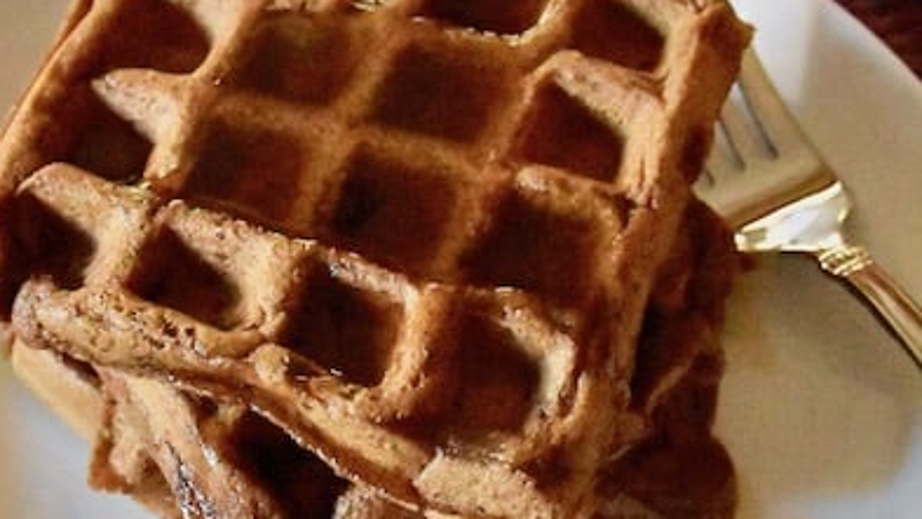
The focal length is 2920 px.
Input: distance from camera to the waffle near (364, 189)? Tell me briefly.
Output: The waffle near (364, 189) sits about 481mm away.
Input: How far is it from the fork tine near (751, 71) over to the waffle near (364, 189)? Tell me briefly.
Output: It comes to 96mm.
